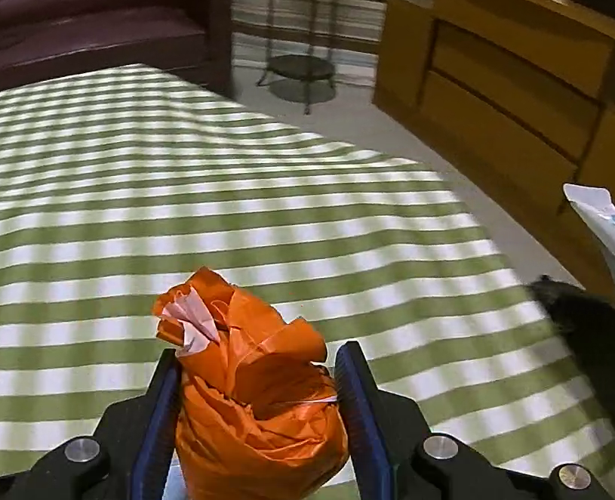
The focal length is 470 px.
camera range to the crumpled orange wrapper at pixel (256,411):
10.0 cm
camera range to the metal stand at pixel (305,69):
176.7 cm
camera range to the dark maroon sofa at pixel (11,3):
139.4 cm
